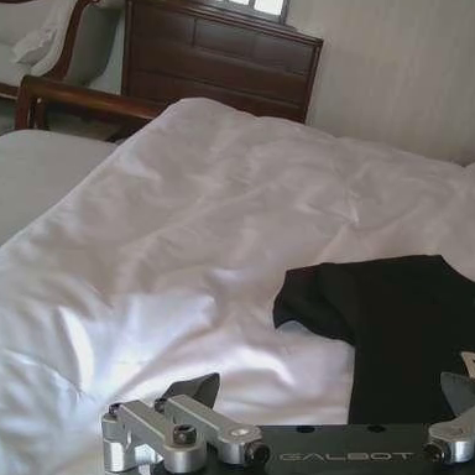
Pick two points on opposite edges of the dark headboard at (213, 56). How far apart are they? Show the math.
Physical size ≈ 114.6 cm
Edges: (125, 45), (316, 70)
Size in the image = sqrt((316 - 125)^2 + (70 - 45)^2) = 193 px
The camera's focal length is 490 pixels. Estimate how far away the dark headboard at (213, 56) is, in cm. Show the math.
Distance = focal length * physical size / size in the image = 490 * 114.6 / 193 = 291.0 cm
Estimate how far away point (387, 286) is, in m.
0.649
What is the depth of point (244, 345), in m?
0.497
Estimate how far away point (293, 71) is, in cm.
299.7
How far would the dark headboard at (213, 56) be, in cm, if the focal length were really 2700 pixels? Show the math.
Distance = focal length * physical size / size in the image = 2700 * 114.6 / 193 = 1603.2 cm
